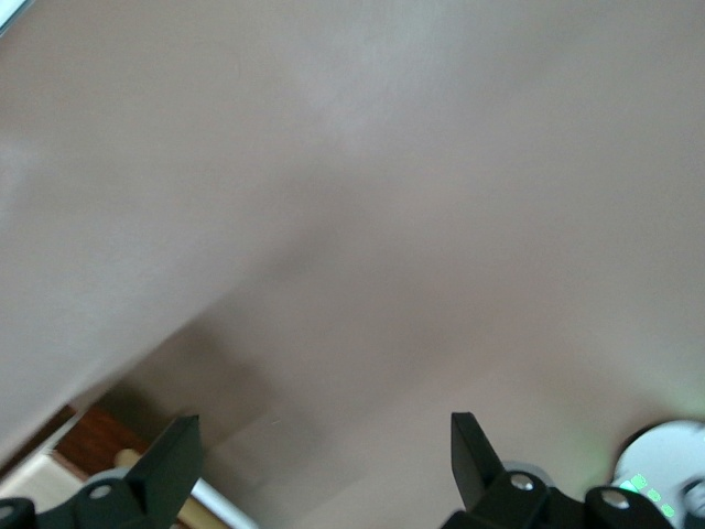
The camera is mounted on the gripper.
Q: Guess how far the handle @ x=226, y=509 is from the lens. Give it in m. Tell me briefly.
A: Measured from the camera, the handle @ x=226, y=509 is 0.487 metres away.
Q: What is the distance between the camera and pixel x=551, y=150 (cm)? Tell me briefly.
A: Pixel x=551, y=150 appears at a camera distance of 51.2 centimetres.
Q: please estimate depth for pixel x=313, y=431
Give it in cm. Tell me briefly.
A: Pixel x=313, y=431 lies at roughly 62.5 centimetres from the camera.
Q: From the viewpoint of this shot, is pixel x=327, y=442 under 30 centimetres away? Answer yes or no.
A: no
